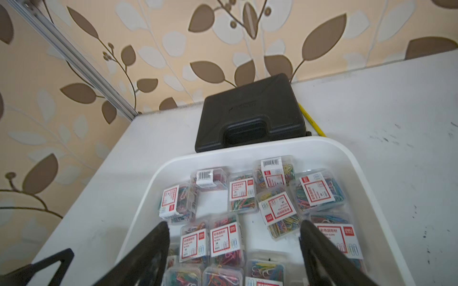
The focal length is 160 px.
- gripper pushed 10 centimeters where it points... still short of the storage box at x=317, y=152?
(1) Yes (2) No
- (1) Yes
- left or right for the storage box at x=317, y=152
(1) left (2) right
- (2) right
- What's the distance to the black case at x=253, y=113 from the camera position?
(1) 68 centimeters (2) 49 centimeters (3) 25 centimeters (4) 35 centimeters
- (4) 35 centimeters
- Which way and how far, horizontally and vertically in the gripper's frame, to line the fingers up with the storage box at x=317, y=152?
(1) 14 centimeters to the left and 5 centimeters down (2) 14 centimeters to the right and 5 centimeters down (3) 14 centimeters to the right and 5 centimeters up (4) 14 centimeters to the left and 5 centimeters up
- (2) 14 centimeters to the right and 5 centimeters down
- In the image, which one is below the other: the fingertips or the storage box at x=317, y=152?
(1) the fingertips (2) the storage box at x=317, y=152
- (1) the fingertips
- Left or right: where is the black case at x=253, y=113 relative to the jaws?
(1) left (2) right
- (2) right
